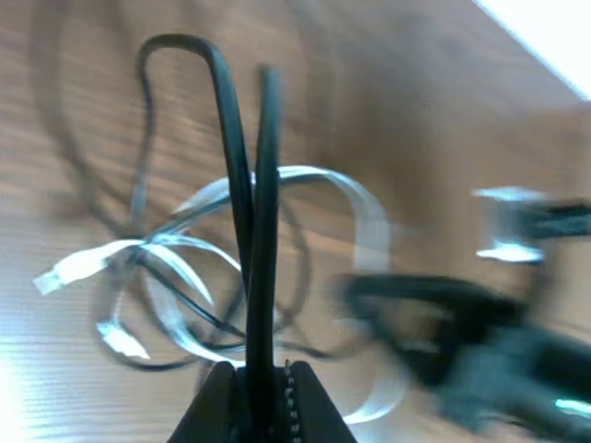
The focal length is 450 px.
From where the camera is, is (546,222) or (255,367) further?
(546,222)

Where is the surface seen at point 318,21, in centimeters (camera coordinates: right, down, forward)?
(2.0, -18.2, 40.9)

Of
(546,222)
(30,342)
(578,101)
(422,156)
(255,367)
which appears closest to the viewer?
(255,367)

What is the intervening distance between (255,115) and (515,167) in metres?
0.47

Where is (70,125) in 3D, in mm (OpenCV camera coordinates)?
(-148, -63, 282)

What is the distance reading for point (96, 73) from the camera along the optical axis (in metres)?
0.29

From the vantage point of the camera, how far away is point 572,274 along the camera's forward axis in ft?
2.77

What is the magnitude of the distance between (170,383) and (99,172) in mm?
173

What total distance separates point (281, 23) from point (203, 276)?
22.5 cm

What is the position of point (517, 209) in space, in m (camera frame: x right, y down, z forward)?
(0.119, -0.006, 0.248)

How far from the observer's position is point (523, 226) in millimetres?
247

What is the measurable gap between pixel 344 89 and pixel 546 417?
31.8 centimetres

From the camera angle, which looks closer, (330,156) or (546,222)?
(546,222)

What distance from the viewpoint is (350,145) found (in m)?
0.45

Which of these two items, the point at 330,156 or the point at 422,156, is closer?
the point at 330,156

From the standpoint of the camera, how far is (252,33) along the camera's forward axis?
0.37 meters

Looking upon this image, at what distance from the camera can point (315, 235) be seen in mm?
430

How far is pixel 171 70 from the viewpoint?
32.3cm

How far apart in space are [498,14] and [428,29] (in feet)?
0.52

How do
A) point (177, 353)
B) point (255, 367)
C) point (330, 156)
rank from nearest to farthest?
point (255, 367) → point (177, 353) → point (330, 156)

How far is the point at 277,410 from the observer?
79 millimetres

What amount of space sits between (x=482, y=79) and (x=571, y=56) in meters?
0.21

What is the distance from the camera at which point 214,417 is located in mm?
67
